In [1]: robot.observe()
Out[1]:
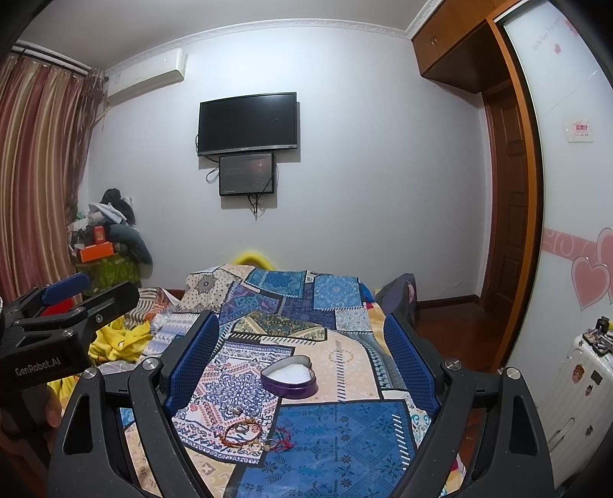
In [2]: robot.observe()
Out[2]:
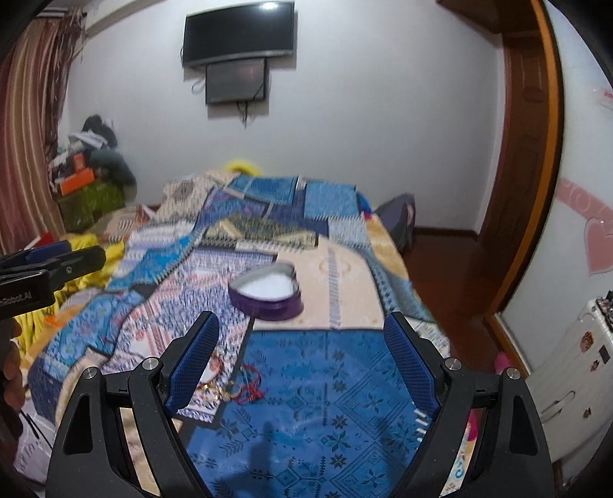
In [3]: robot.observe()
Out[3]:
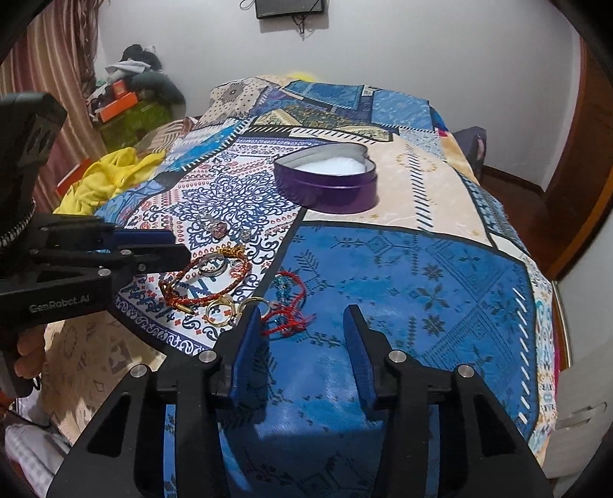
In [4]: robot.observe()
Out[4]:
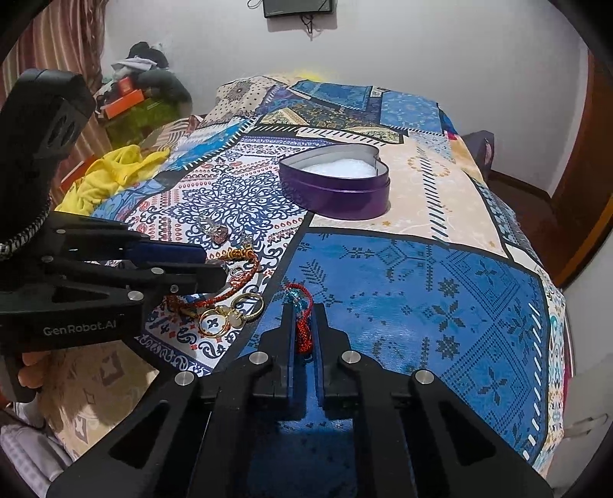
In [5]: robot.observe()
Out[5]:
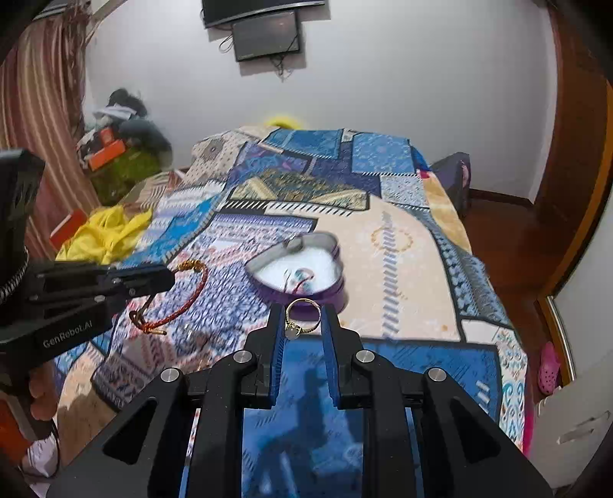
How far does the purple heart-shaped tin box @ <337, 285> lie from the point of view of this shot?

0.19 m

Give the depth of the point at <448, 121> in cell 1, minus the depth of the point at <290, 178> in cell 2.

0.49 m

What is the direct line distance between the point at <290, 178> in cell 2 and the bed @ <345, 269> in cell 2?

0.71 m

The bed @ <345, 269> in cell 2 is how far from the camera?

0.39 m

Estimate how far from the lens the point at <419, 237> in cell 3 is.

0.16 m

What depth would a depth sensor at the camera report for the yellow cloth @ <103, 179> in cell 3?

0.48 m

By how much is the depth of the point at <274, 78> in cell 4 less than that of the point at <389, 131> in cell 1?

0.89 m

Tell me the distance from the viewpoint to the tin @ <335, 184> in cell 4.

0.17 m

